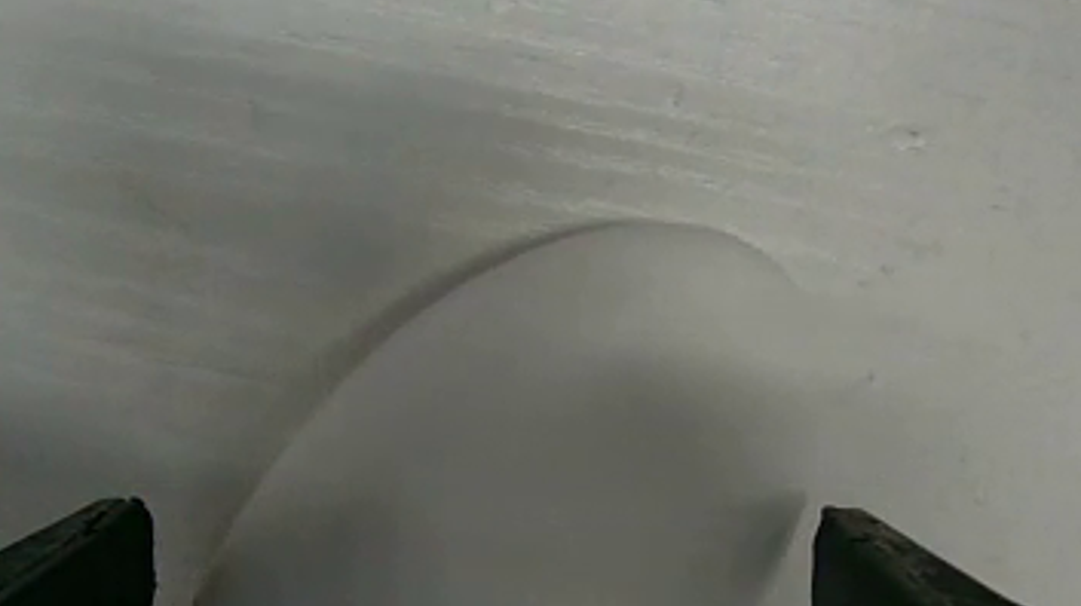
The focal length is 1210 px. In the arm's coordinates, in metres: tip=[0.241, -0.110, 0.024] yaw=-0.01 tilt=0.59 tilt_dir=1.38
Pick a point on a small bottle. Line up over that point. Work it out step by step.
Small bottle: at (512, 546)
Where the gripper would land: (470, 505)
Gap right in the picture ≈ 0.005 m
Gap up in the picture ≈ -0.006 m
Picture right, in the arm's axes = (cos(yaw), sin(yaw)) = (cos(-0.01), sin(-0.01)) = (1.000, -0.010)
Picture up, in the arm's axes = (-sin(yaw), cos(yaw)) = (0.010, 1.000)
Move = gap right · picture right + gap up · picture up = 0.005 · (1.000, -0.010) + (-0.006) · (0.010, 1.000) = (0.005, -0.006) m
Target = tip + move = (0.241, -0.110) + (0.005, -0.006) = (0.246, -0.116) m
Length of the move = √(0.005² + (-0.006)²) = 0.008 m
Lined up before moving (within 0.02 m)? 0.008 < 0.02, so yes
